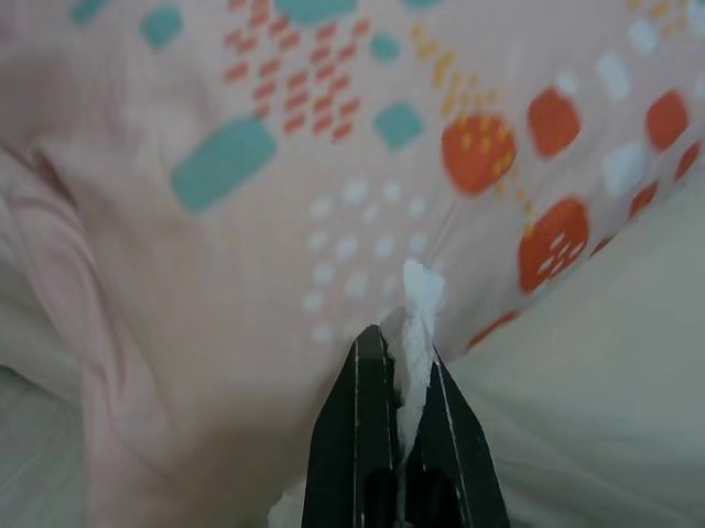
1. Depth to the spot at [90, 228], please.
17.0 centimetres.
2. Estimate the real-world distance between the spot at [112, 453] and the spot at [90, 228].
9.1 centimetres.
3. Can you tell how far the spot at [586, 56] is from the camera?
19.2 centimetres.
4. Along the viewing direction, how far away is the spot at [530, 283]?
18.1 centimetres.
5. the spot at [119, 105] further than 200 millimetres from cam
No.
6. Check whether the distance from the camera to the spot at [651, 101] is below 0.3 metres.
Yes.
